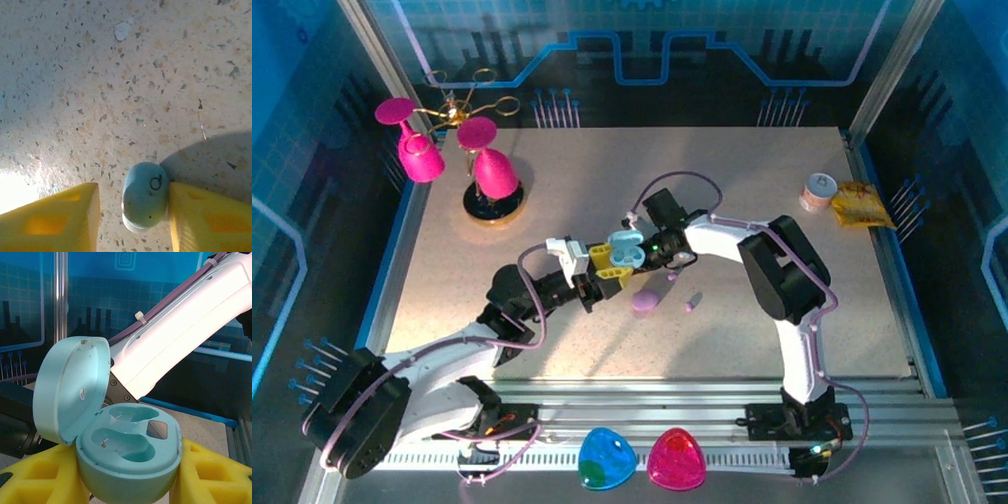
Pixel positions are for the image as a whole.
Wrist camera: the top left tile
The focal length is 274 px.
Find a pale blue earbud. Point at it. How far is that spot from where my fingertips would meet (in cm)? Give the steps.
Where the fingertips would meet: at (133, 196), depth: about 9.3 cm
Pale blue earbud: at (146, 195), depth: about 9.1 cm
Ahead = object depth - fingertip depth = 9.1 - 9.3 = -0.2 cm
Right of the fingertips: about 0.4 cm
Down from the fingertips: about -0.1 cm
Distance = sqrt(ahead^2 + right^2 + down^2) = sqrt((-0.2)^2 + 0.4^2 + (-0.1)^2) = 0.5 cm
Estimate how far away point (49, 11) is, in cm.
13.4
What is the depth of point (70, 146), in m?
0.129
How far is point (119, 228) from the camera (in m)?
0.113
